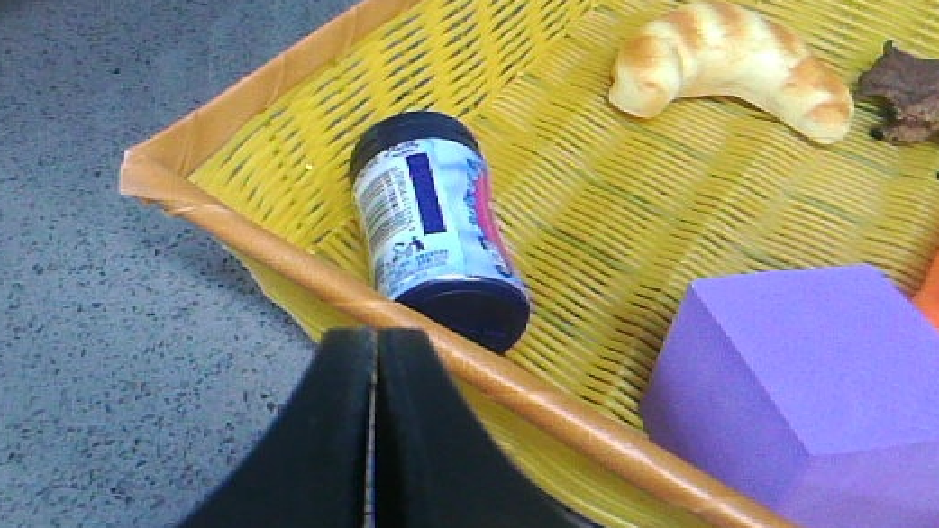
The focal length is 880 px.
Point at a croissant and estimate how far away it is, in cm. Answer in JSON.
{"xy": [707, 49], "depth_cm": 41.3}
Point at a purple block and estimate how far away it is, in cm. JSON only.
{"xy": [802, 386], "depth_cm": 22.8}
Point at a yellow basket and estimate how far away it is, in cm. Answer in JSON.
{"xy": [498, 35], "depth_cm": 40.8}
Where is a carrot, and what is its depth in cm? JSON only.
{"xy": [934, 298], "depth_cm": 30.3}
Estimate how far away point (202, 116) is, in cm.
26.2
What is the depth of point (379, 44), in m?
0.330
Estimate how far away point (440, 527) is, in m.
0.069
